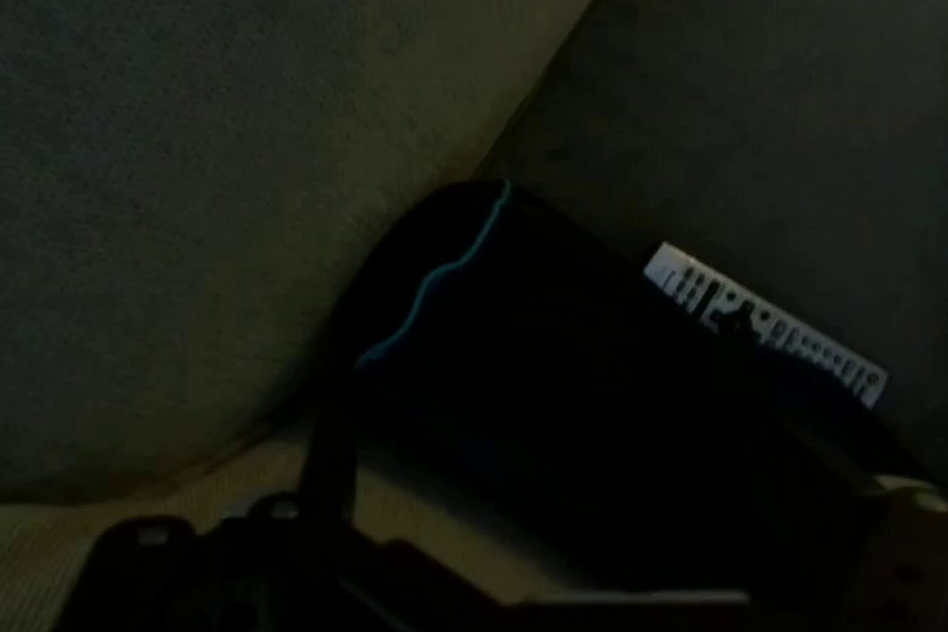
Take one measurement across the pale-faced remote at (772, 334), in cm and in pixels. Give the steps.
True size ≈ 18.3 cm
Edge pixels: (648, 261), (881, 398)
Apparent size = √((881 − 648)² + (398 − 261)²) = 270 px
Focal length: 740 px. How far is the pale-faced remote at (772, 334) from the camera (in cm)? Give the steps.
Distance = focal length × true size ÷ apparent size = 740 × 18.3 ÷ 270 = 50.2 cm
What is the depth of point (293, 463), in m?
0.383
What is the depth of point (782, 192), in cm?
49.6
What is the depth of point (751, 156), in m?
0.496
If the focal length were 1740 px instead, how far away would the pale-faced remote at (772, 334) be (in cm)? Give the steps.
Distance = focal length × true size ÷ apparent size = 1740 × 18.3 ÷ 270 = 117.9 cm
